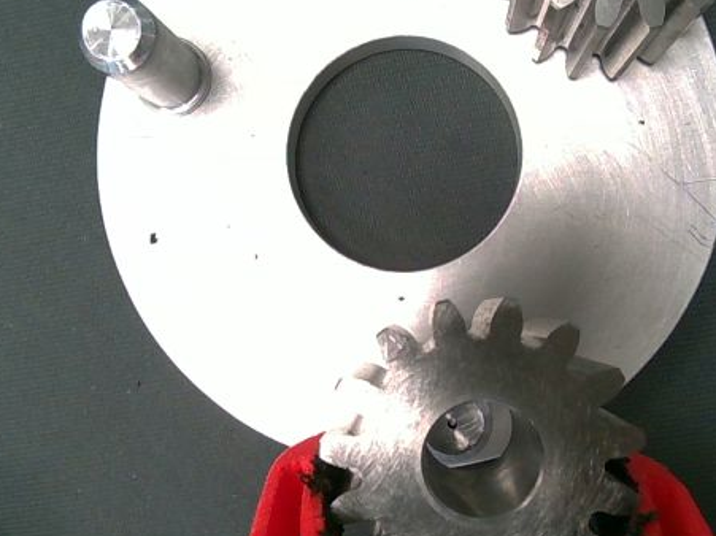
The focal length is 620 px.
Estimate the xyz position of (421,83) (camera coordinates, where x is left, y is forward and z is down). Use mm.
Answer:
(-14, 140, -41)

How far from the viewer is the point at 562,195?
0.425 ft

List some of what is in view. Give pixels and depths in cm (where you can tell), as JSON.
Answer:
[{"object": "shiny round disc", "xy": [205, 275], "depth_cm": 13.9}, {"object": "planetary gear", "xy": [483, 454]}]

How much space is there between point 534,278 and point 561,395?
0.057 metres

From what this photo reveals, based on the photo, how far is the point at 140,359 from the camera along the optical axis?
5.75 inches

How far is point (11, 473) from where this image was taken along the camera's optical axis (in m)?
0.150

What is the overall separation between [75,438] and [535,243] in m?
0.116

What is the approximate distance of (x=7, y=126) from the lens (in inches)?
5.99

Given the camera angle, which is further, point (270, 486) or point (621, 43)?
point (621, 43)

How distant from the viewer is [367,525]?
7.7 cm

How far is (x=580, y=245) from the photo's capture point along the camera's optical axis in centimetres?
12.9

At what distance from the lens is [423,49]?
0.457 feet

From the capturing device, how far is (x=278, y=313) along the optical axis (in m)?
0.137

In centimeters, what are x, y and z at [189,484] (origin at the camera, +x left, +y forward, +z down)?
(3.9, 14.4, 5.1)

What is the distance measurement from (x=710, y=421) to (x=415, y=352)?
9.1cm

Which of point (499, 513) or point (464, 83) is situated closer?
point (499, 513)

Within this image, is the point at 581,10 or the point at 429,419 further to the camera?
the point at 581,10

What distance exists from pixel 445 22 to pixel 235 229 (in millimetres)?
63
